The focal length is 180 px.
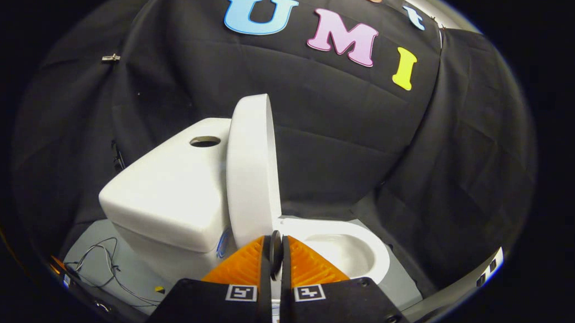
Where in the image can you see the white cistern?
(167,197)

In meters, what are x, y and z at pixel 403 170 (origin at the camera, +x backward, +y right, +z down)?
(-1.042, 0.780, 0.062)

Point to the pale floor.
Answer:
(139, 277)

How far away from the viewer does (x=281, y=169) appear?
35.51 inches

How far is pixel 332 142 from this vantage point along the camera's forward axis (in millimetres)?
870

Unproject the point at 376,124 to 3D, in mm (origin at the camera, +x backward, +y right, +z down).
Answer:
(-864, 471, -226)

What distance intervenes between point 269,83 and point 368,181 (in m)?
0.887

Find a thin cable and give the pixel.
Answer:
(103, 266)

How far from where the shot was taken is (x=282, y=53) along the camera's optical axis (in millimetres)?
618

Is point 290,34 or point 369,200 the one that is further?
point 369,200

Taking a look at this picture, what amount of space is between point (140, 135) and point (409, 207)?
5.401 feet

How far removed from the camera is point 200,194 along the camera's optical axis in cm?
14.0

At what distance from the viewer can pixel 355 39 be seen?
0.622 metres

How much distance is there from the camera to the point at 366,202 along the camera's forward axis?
123.1cm

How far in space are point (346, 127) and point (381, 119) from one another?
0.229 m

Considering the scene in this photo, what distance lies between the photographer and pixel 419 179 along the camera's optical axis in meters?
0.931

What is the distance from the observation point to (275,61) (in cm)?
63.2

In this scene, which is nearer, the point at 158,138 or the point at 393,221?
the point at 158,138

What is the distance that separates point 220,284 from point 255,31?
0.840 metres

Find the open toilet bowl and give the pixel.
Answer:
(350, 250)

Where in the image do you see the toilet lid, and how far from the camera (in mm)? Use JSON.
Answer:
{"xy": [250, 172], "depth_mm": 137}
